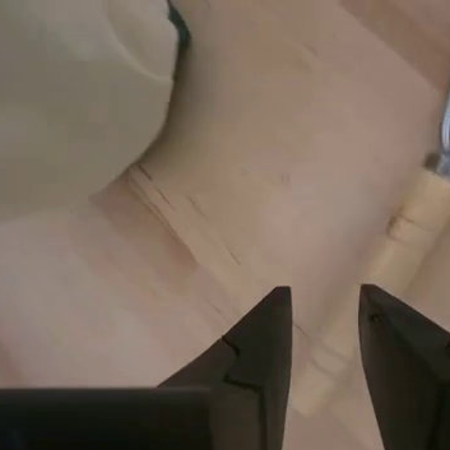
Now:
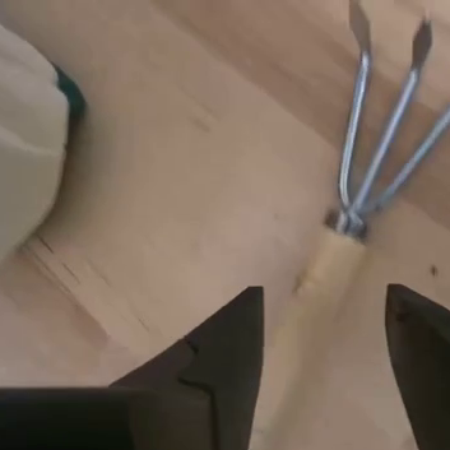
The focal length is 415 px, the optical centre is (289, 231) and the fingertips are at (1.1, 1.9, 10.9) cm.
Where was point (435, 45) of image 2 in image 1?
out of view
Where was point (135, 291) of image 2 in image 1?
[227, 222]
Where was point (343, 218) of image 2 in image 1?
[444, 161]
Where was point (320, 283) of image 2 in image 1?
[414, 224]
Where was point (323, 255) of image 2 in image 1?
[419, 197]
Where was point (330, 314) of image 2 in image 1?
[422, 254]
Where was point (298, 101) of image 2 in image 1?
[407, 42]
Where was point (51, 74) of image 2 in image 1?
[164, 6]
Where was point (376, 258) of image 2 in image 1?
out of view
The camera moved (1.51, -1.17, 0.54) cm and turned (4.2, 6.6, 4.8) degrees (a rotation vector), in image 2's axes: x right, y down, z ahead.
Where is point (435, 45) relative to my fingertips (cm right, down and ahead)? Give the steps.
In image 1: out of view, so can't triangulate
Depth ~ 13.1 cm
Right of the camera ~ 4.7 cm
Down from the camera ~ -6.0 cm
Offset = (right, down, depth) - fingertips = (4.7, -6.0, 13.1) - (1.1, 1.9, 10.9) = (3.6, -7.9, 2.2) cm
Would closing now pinch that exact spot? no
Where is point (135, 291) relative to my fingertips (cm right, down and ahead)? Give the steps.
In image 1: (227, 222)
Lens distortion: small
With the camera's turn undone = (227, 222) rotated by (-4.2, -6.6, -4.8) degrees = (178, 260)
Disparity in x = 178 - 135 = 43 px
Pixels from centre = 178 - 289 = -111 px
Depth = (focal length * move right - pixels from centre * move ahead) / disparity = (415 * 1.51 - (-111) * 0.54) / 43 = (626.65 - (-59.94)) / 43 = 686.59 / 43 = 16.0 cm
Right of the camera = (x - centre x) * depth / focal length = (135 - 289) * 16.0 / 415 = -5.9 cm
Down from the camera = (y - centre y) * depth / focal length = (291 - 231) * 16.0 / 415 = 2.3 cm
Offset = (right, down, depth) - fingertips = (-5.9, 2.3, 16.0) - (1.1, 1.9, 10.9) = (-7.0, 0.4, 5.1) cm
Would closing now pinch that exact spot? no
